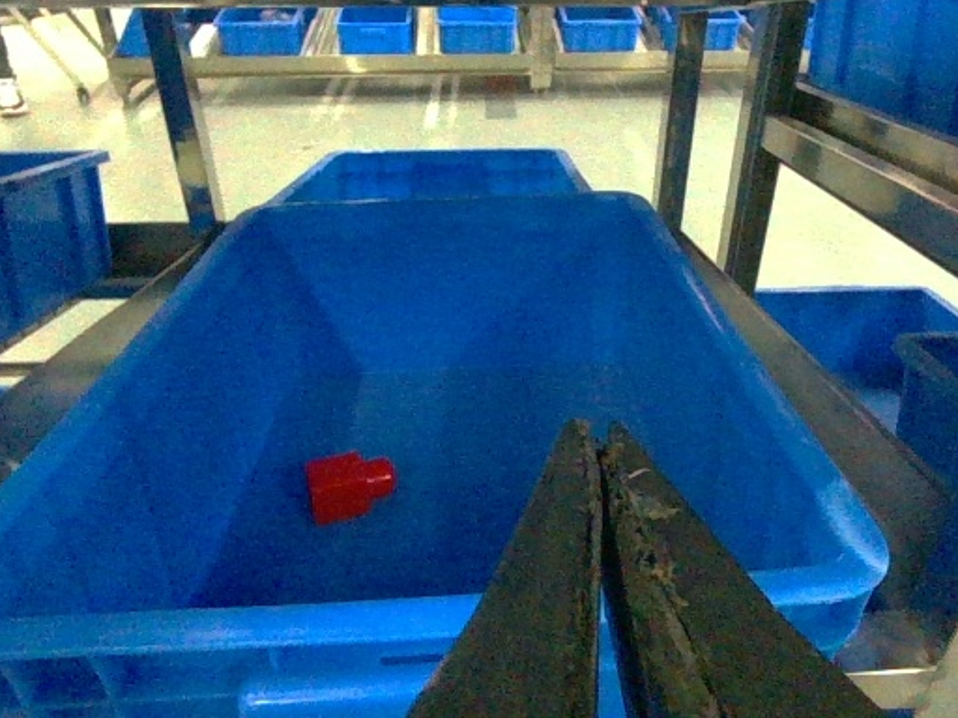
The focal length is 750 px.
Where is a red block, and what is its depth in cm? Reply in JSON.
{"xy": [348, 483], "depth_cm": 50.7}
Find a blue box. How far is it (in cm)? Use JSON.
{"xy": [384, 627], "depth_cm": 22.8}
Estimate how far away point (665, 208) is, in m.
1.079
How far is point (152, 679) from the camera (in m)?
0.236
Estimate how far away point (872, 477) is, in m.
0.506
